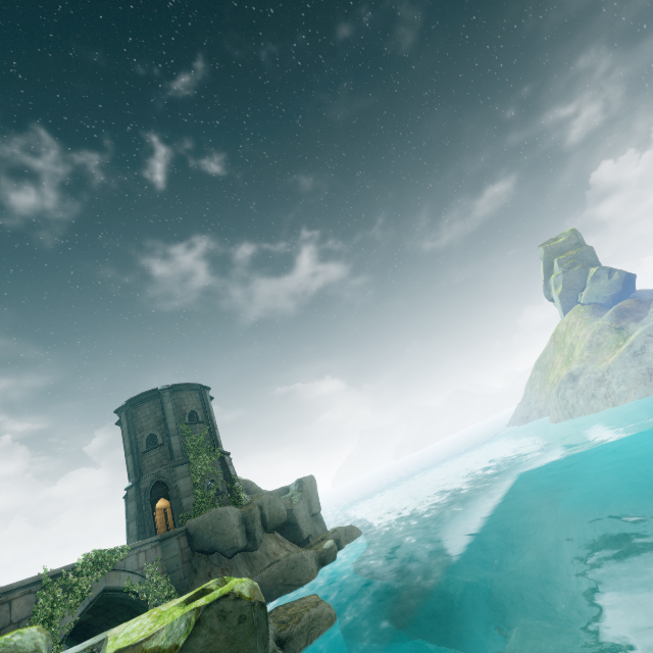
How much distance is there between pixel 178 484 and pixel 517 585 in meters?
24.4

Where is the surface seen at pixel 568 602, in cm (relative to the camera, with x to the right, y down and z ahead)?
(1513, 1724, 2039)

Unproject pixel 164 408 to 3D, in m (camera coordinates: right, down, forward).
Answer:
(-11.69, 5.94, 23.59)

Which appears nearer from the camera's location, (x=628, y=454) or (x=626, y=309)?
(x=628, y=454)

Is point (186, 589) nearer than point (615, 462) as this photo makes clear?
Yes

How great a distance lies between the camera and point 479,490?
49.1m

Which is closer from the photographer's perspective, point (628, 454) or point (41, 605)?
point (41, 605)

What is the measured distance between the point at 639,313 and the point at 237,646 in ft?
147

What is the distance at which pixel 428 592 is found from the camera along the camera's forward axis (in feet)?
76.7

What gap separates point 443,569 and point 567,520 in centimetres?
1162

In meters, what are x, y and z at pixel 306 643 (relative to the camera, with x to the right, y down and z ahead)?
(-0.61, 9.68, 9.98)

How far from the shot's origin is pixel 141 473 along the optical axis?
22.1 meters

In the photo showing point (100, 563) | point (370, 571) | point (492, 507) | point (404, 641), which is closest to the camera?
point (100, 563)

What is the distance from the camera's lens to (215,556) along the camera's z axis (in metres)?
18.7

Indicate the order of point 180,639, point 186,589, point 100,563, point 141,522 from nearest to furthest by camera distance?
point 180,639, point 100,563, point 186,589, point 141,522

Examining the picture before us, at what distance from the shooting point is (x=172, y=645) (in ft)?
19.1

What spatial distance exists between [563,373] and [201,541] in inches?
1975

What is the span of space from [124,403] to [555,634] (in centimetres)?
2910

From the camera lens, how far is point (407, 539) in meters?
49.2

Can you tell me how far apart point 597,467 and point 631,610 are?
8.78 m

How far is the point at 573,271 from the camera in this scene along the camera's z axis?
55.0 meters

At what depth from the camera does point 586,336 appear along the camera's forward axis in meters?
44.4

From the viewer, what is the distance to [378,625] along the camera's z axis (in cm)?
1667
